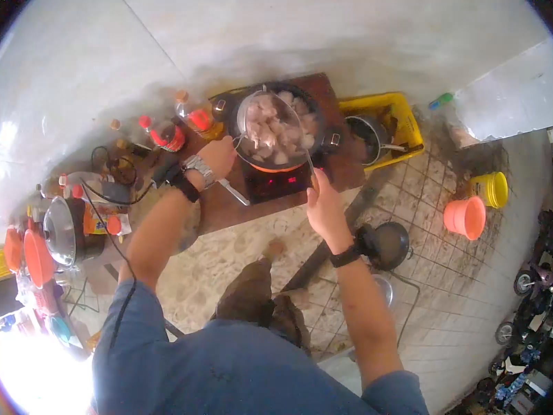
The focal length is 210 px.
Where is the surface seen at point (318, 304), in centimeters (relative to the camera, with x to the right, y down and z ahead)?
(30.4, 70.7, 142.0)

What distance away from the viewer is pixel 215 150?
1.378 ft

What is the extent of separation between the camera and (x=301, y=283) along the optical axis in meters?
1.393

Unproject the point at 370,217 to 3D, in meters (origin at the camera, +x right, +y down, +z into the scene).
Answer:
(0.663, 0.067, 1.395)

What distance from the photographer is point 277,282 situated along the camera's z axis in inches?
54.18

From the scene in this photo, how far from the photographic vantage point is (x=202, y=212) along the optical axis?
740 millimetres

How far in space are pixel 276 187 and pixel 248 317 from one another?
44.1 centimetres

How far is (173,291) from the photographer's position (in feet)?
4.494

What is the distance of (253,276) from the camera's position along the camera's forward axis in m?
0.866

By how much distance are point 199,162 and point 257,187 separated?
1.258ft

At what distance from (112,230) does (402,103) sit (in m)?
1.836

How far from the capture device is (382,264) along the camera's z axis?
1353 mm

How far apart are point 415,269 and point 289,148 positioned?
1.515 m

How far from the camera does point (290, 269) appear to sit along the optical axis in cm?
138.5

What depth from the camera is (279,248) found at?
1.325 m

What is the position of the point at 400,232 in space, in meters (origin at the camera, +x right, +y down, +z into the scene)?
(0.936, 0.186, 1.393)
